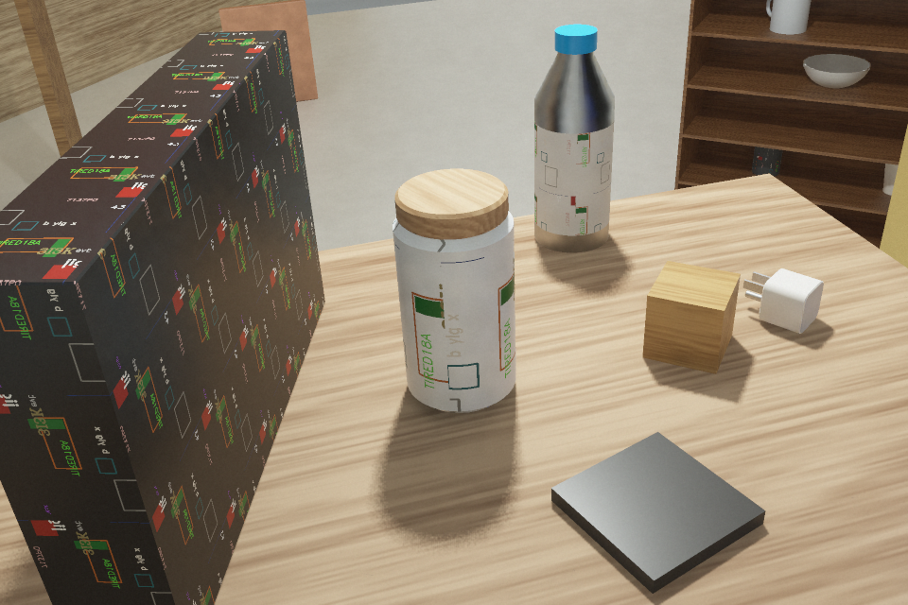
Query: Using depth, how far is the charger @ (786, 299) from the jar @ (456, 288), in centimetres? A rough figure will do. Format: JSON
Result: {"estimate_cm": 23}
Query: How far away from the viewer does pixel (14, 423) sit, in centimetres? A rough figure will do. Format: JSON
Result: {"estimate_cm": 34}
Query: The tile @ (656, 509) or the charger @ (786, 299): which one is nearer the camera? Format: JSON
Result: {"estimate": "tile"}
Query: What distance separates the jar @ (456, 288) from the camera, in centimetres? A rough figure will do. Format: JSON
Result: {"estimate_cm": 49}
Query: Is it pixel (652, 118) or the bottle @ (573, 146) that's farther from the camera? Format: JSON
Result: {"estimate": "pixel (652, 118)"}
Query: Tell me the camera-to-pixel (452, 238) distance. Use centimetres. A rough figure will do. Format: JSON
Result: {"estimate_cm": 48}
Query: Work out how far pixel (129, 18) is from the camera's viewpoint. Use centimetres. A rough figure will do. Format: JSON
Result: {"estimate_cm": 410}
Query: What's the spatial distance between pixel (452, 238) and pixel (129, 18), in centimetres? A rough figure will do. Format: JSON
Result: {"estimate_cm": 410}
